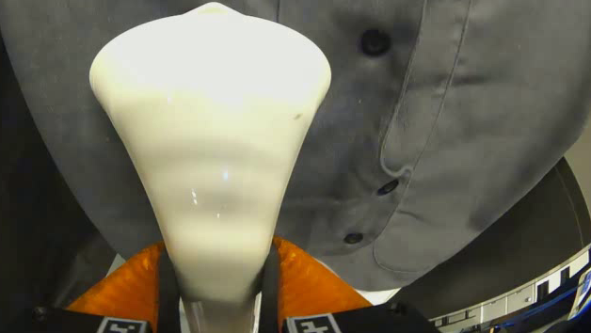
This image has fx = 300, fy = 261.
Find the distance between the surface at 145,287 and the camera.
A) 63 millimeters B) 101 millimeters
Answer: B
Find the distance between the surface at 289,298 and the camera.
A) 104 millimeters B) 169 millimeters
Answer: A
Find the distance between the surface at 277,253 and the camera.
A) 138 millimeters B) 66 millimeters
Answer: A
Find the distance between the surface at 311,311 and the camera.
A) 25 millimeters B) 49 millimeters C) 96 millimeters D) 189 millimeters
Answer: C
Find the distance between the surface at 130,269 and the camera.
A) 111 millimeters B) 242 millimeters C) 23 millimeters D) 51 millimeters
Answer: A
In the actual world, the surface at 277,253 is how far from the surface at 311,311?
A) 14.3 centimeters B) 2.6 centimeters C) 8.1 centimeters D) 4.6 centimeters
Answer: D
